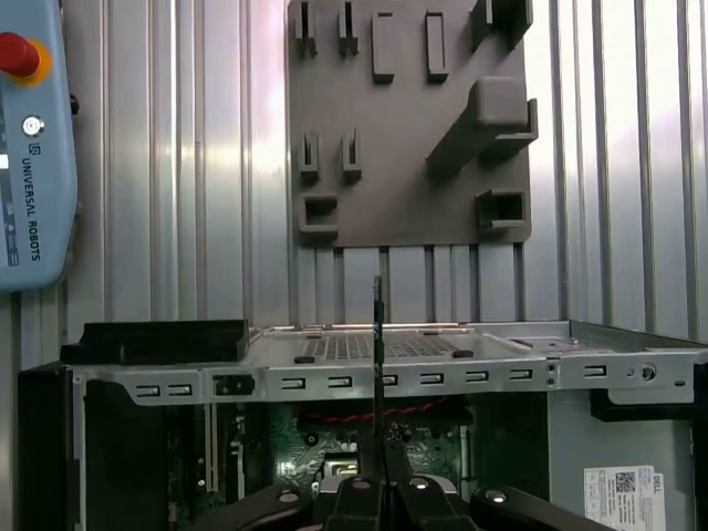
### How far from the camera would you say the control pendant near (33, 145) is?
33.2 cm.

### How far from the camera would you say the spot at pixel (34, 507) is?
20.4 cm.

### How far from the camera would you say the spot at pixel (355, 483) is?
11.8 cm.

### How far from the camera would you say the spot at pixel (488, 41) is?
38.2 cm.

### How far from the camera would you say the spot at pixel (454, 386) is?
21.1 cm.

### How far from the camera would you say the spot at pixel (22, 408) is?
20.3 cm.

